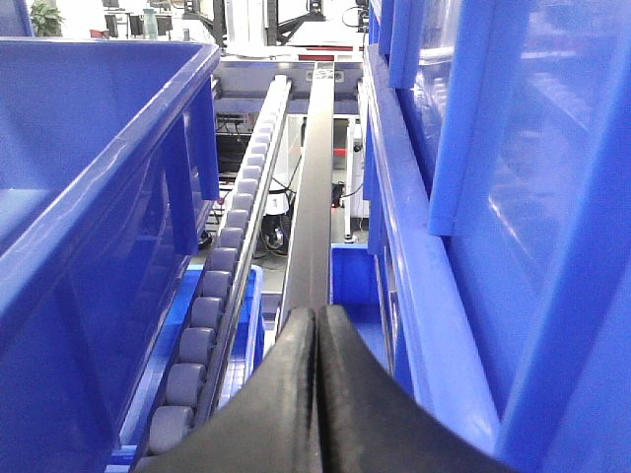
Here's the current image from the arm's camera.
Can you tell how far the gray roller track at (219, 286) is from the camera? 457 mm.
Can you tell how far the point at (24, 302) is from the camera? 177 mm.
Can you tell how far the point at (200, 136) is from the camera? 453 mm.
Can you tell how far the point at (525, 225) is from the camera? 136 mm.
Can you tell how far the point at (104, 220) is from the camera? 251 mm.
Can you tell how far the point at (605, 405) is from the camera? 109 mm.
